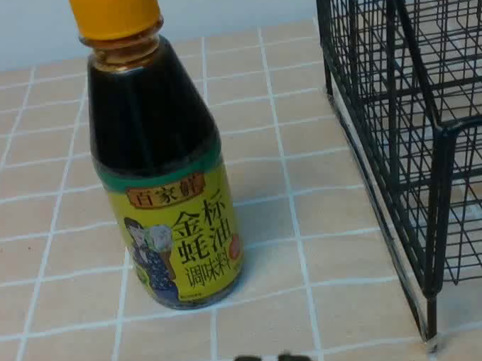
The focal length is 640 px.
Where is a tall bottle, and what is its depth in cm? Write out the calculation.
Location: (156, 140)
Edges: (91, 152), (216, 126)
Apparent span = √((216 - 91)² + (152 - 126)²) = 128 px
Physical span ≈ 5.3 cm
Distance = focal length × physical span / apparent span = 640 × 5.3 / 128 = 26.5 cm
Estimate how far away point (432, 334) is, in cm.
27.4
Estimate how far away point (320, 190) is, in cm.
37.9
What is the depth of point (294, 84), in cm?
48.0
